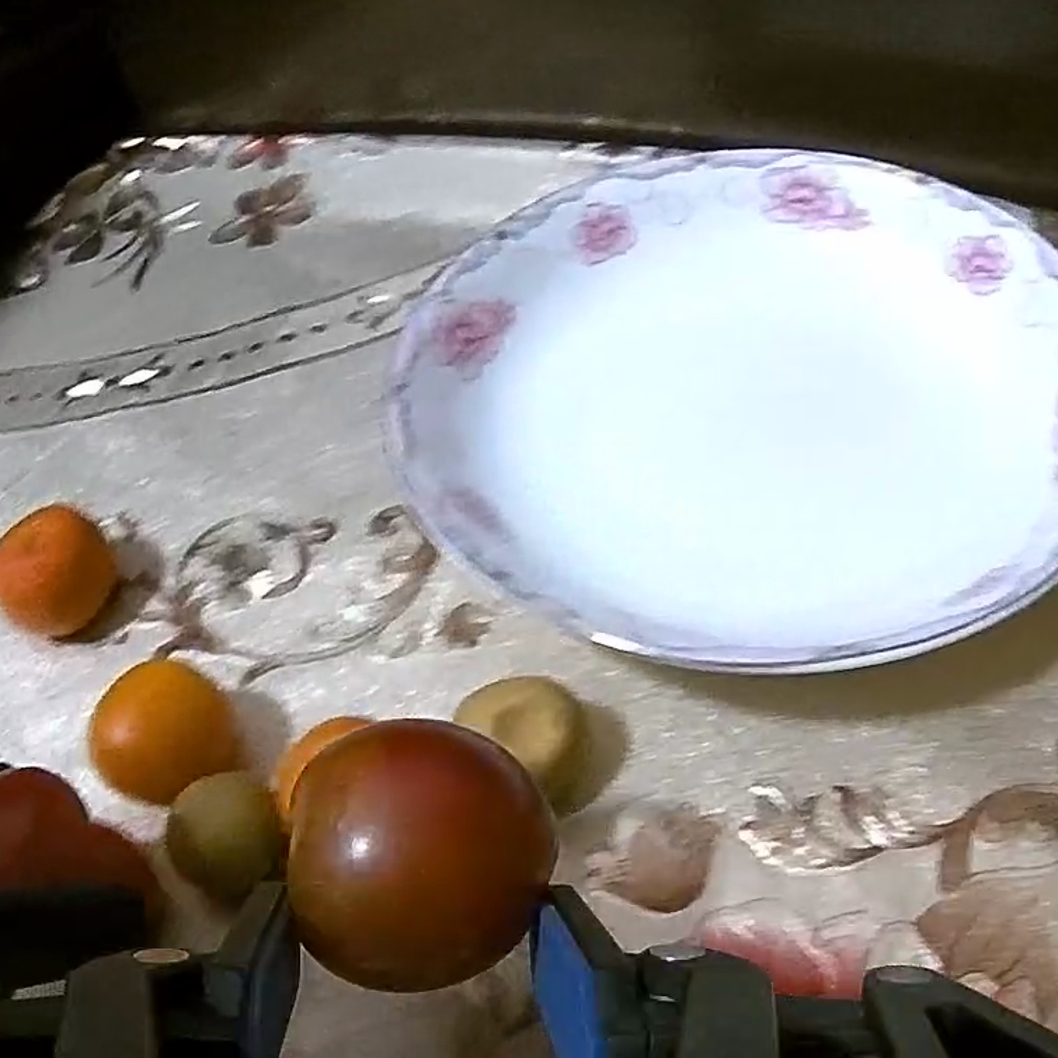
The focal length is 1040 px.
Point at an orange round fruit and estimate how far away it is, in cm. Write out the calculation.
Pixel: (160, 730)
Opposite edges: (94, 766), (225, 695)
Size in pixels = sqrt((225 - 94)^2 + (766 - 695)^2) = 149 px
True size: about 3.3 cm
Depth = focal length * true size / size in pixels = 1040 * 3.3 / 149 = 23.0 cm
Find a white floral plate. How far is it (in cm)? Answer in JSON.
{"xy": [776, 413], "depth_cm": 24.9}
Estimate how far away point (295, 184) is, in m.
0.373
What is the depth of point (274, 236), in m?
0.360
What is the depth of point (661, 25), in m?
0.286
